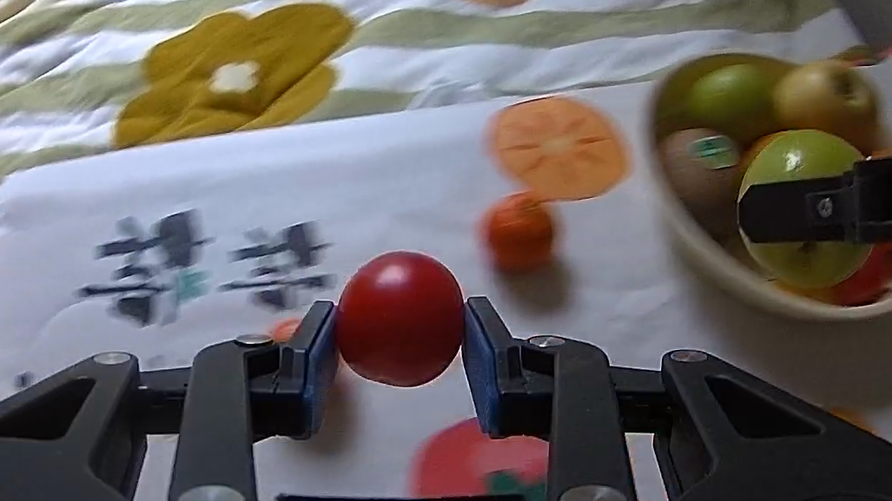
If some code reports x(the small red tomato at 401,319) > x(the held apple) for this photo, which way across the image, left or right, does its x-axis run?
left
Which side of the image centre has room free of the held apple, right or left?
left
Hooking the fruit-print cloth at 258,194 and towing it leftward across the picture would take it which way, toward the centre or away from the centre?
away from the centre
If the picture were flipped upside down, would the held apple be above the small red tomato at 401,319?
no
